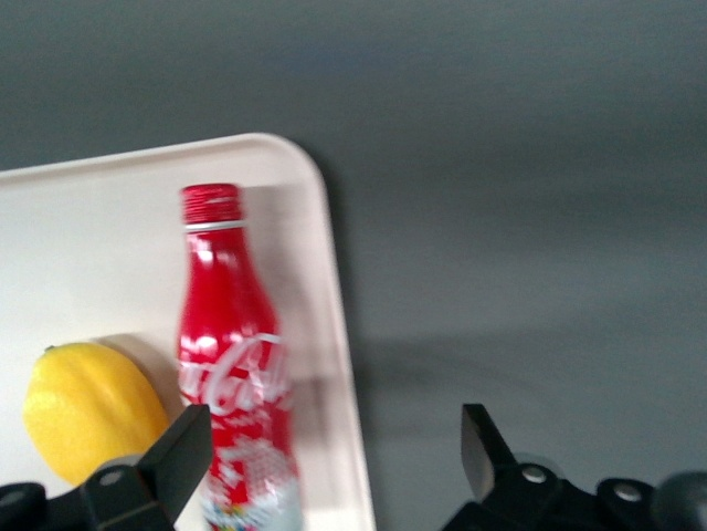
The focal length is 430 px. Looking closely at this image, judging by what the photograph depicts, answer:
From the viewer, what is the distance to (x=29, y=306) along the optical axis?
0.796 ft

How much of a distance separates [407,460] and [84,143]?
0.255 metres

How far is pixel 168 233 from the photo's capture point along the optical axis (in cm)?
23.4

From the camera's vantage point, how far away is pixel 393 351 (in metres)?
0.241

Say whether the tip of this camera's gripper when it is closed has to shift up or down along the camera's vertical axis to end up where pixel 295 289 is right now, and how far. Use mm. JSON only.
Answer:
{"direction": "up", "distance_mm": 40}

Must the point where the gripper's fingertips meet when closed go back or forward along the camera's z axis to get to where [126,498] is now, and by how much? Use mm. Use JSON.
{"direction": "back", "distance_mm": 63}

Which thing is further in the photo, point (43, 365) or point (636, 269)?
point (636, 269)

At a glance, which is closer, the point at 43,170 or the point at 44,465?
the point at 43,170

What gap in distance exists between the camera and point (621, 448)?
244 millimetres

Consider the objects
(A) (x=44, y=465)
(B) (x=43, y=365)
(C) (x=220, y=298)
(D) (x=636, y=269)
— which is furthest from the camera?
(A) (x=44, y=465)

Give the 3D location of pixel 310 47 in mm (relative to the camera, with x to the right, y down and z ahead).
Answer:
(-25, -113, 219)

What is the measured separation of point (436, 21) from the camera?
0.215 m

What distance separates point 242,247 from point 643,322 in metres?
0.218

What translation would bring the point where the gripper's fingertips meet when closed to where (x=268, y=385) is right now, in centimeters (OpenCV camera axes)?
(-3.1, 0.1, 3.7)

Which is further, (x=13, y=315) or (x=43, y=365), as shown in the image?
(x=13, y=315)

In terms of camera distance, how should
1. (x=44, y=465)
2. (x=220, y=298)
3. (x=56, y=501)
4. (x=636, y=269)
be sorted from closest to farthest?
1. (x=56, y=501)
2. (x=220, y=298)
3. (x=636, y=269)
4. (x=44, y=465)

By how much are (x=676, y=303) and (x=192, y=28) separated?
0.979 ft

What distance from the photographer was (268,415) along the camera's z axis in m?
0.193

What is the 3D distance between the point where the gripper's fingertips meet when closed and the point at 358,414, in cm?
9.9

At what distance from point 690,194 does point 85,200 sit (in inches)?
12.87

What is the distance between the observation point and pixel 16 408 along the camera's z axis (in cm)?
25.2

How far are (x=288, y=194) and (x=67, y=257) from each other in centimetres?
13.1

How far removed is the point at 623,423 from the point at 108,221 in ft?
1.025

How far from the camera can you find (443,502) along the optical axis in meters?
0.254

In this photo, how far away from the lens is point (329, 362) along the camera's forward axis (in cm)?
24.1

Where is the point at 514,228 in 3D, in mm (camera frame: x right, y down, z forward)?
(84, -20, 229)

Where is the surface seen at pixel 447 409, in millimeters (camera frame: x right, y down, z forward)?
(51, 83, 245)
